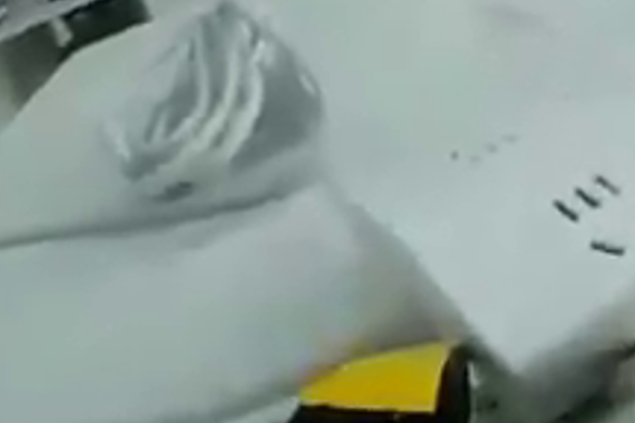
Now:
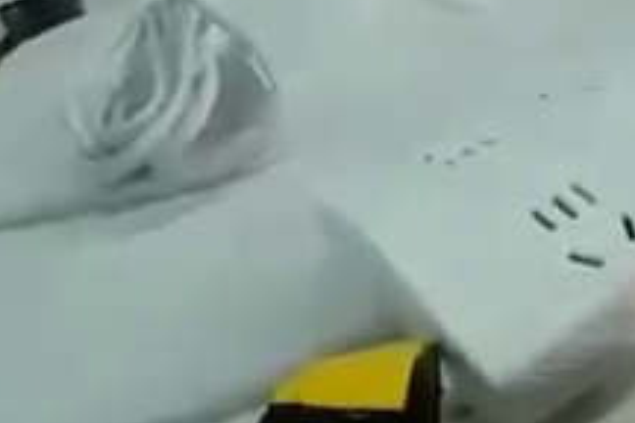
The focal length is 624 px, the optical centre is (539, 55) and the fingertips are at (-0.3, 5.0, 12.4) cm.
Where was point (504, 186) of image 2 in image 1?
[529, 181]
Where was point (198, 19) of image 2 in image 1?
[247, 32]
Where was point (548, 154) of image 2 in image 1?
[575, 149]
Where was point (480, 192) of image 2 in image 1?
[507, 188]
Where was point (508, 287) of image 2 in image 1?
[530, 279]
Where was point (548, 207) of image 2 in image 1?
[571, 198]
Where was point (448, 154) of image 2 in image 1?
[475, 151]
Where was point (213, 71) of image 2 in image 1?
[257, 85]
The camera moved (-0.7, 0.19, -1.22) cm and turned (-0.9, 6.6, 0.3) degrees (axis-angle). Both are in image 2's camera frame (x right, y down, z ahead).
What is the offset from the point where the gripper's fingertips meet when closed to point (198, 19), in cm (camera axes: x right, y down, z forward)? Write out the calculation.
Match in image 1: (247, 32)
Lens distortion: too large to triangulate
Depth by eye ≈ 28.0 cm
Right of the camera ≈ -17.2 cm
Down from the camera ≈ -1.8 cm
From the fingertips = (right, down, depth) − fingertips = (-17.2, -1.8, 28.0) − (-0.3, 5.0, 12.4) = (-16.9, -6.8, 15.6) cm
Between the fingers? no
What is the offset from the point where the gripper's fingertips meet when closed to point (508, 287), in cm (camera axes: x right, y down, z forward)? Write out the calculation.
Match in image 1: (530, 279)
Lens distortion: small
With the camera's turn undone = (530, 279) rotated by (0.9, -6.6, -0.3) degrees = (459, 270)
Shift in x = 459 − 508 = -49 px
Pixels from centre = 459 − 539 = -80 px
Depth = (focal length × move right − pixels from centre × move ahead) ÷ shift = (624 × (-0.7) − (-80) × (-1.22)) ÷ (-49) = (-436.8 − 97.6) ÷ (-49) = -534.4 ÷ (-49) = 10.9 cm
Right of the camera ≈ -0.6 cm
Down from the camera ≈ 4.3 cm
From the fingertips = (right, down, depth) − fingertips = (-0.6, 4.3, 10.9) − (-0.3, 5.0, 12.4) = (-0.3, -0.7, -1.5) cm
Between the fingers? yes
